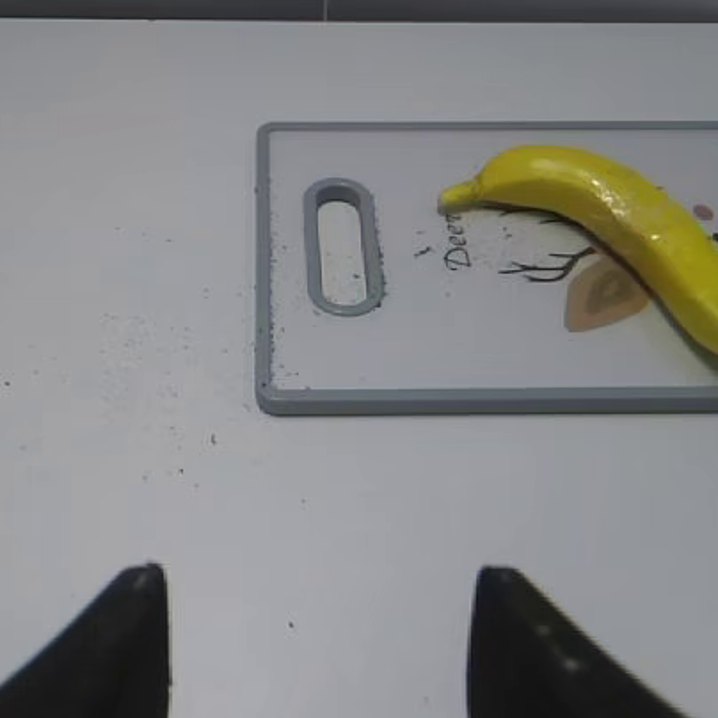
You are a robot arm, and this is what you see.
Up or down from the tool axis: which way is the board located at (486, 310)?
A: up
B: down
B
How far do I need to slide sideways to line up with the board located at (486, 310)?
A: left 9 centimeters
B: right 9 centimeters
B
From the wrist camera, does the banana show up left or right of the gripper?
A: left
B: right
B
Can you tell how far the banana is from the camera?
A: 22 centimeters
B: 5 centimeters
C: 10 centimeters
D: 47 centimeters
D
